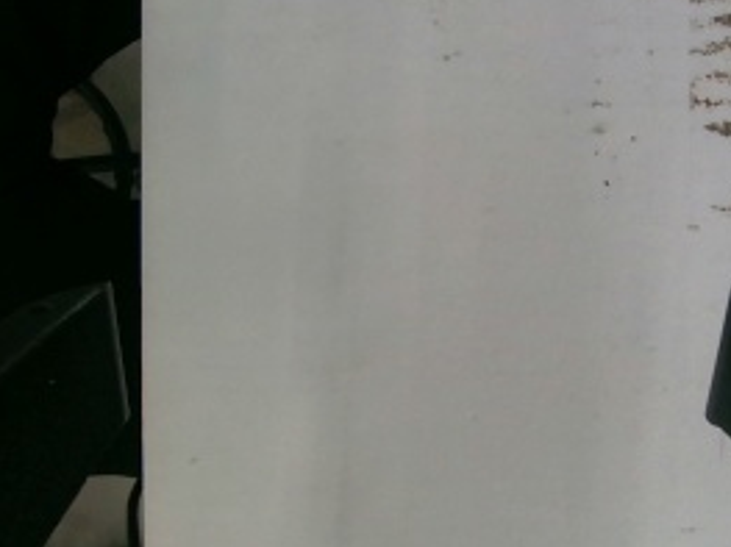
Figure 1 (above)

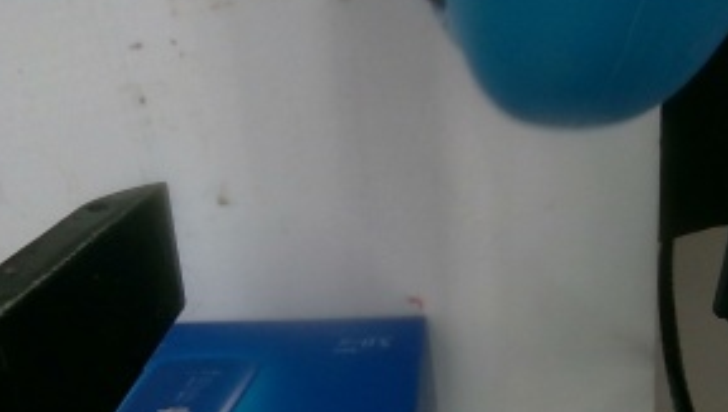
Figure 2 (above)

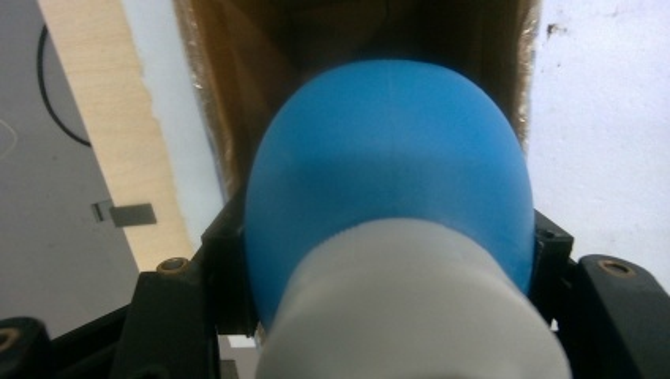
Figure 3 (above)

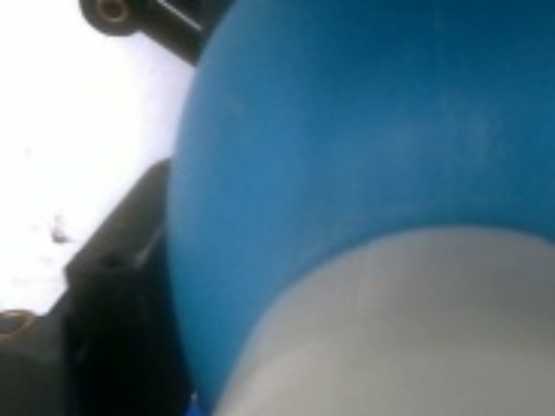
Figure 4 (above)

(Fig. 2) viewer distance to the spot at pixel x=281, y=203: 34 centimetres
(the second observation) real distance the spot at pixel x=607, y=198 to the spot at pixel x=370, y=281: 15 centimetres
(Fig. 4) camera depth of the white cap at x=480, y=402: 5 centimetres
